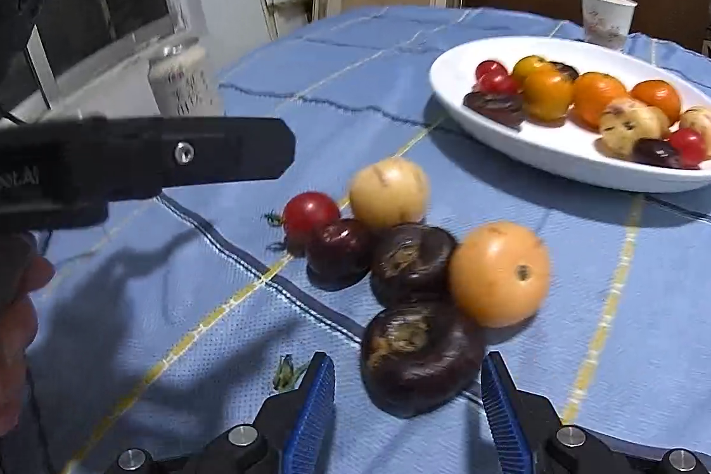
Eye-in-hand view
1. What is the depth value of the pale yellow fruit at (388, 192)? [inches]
Approximately 6.9in.
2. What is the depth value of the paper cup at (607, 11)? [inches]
Approximately 13.9in.
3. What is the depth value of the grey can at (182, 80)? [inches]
Approximately 10.9in.
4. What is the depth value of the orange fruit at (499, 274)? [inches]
Approximately 5.6in.
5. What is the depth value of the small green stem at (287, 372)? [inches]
Approximately 6.0in.
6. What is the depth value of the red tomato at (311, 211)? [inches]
Approximately 7.4in.
